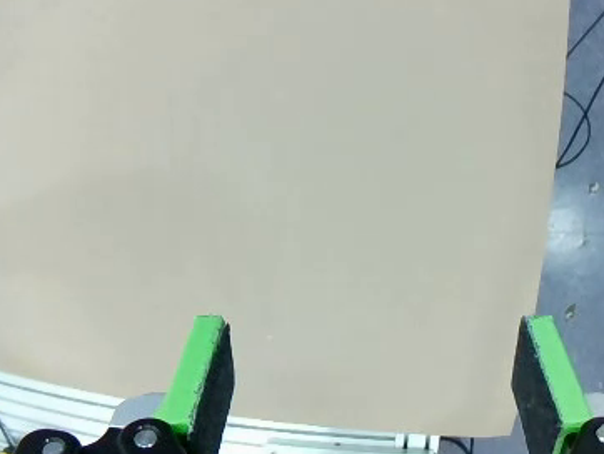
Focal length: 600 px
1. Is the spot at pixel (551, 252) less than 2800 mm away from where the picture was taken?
yes
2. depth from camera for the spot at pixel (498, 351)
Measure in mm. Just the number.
600
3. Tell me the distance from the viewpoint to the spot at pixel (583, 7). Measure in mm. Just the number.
1298
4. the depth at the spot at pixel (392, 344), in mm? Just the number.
613
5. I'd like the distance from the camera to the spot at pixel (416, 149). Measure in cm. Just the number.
56.4
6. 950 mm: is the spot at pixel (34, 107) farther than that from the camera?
no
